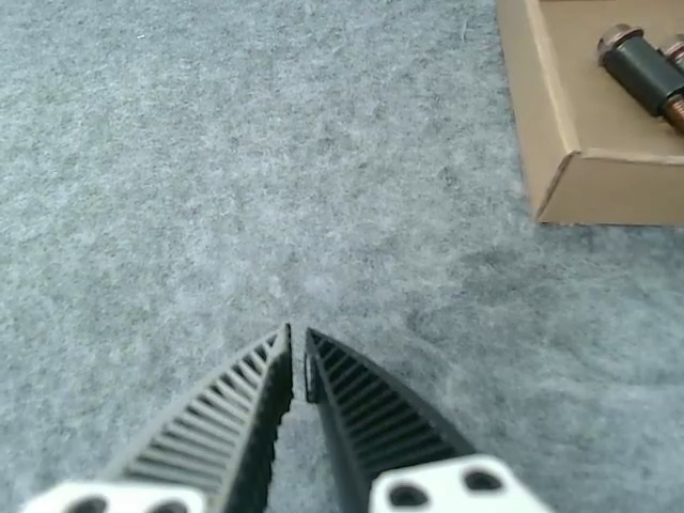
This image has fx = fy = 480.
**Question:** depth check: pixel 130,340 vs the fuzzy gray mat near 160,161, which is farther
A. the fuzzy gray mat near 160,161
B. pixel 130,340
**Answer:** A

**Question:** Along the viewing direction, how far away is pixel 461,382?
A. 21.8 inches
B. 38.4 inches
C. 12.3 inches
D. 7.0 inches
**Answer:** D

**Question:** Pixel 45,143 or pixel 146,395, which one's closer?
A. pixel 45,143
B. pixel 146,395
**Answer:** B

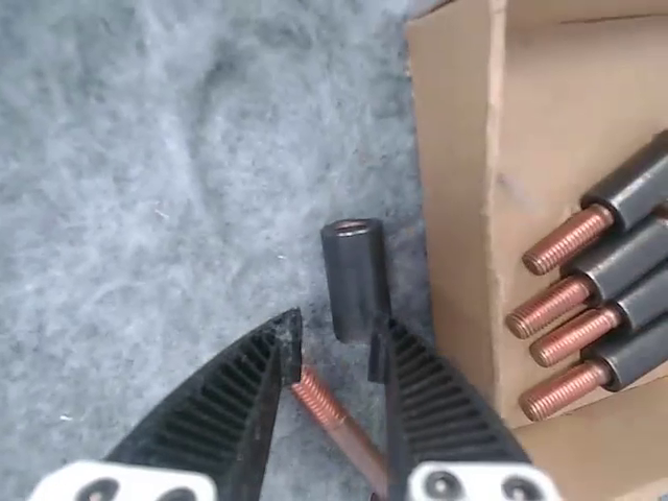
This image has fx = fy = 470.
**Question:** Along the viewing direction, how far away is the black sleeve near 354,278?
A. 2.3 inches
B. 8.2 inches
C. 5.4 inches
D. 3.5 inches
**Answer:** C

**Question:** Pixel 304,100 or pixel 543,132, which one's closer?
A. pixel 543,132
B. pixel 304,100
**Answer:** B

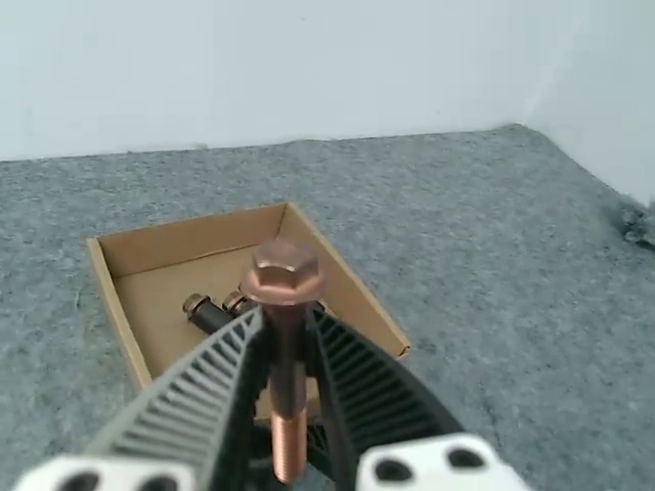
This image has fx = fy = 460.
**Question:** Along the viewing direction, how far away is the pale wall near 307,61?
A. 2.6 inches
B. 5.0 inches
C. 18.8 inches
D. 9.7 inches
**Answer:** C

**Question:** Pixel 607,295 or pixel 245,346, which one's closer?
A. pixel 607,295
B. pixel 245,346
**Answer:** B

